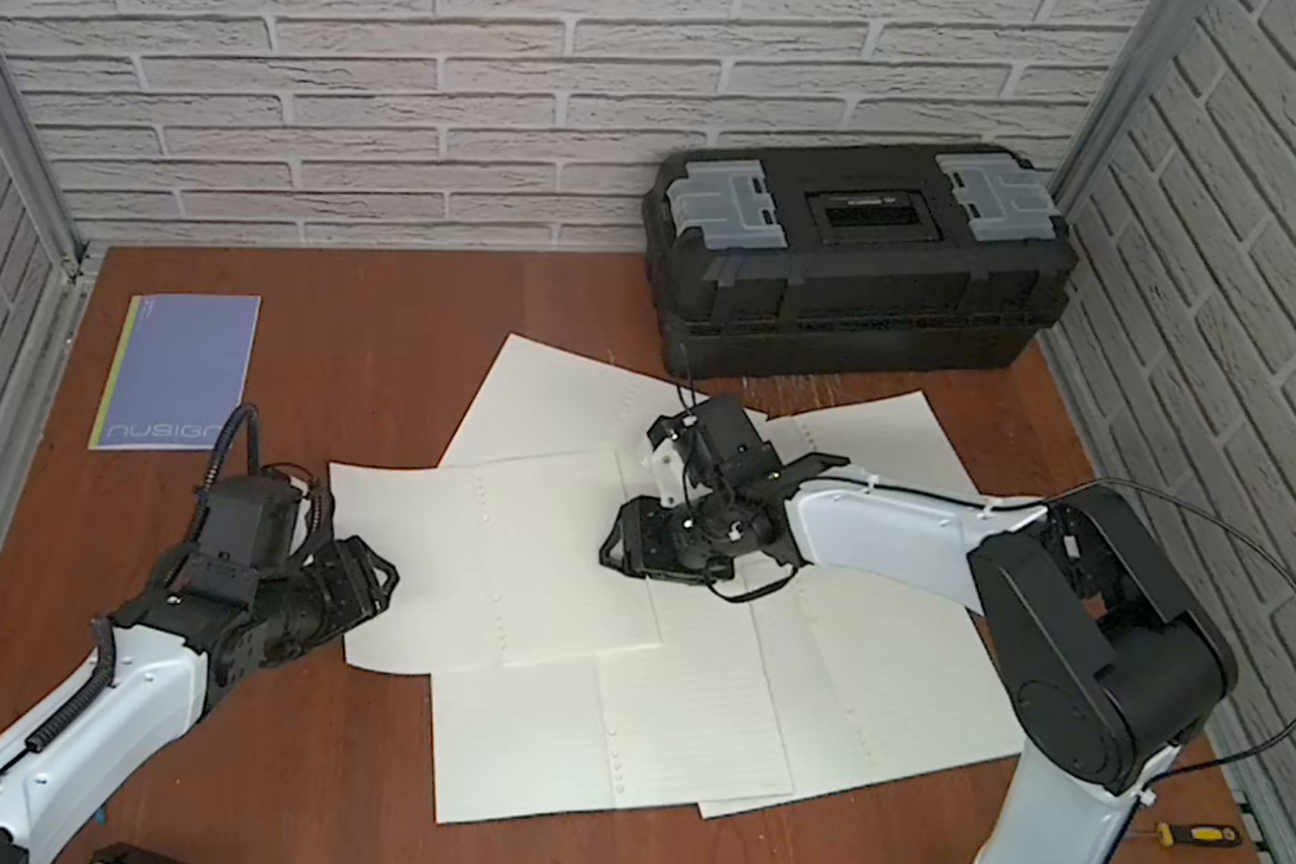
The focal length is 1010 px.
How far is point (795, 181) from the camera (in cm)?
106.2
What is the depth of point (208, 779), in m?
0.851
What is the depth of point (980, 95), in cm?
110.7
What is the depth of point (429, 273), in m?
1.234
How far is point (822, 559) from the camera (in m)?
0.687
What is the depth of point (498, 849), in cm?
81.0
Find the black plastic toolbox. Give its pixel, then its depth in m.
(767, 261), 0.994 m
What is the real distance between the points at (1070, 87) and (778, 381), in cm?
45.1
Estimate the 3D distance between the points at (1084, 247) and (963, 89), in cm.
25.3
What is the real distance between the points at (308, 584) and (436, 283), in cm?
53.6
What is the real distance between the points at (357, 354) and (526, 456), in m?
0.232
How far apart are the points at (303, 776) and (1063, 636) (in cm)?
60.2
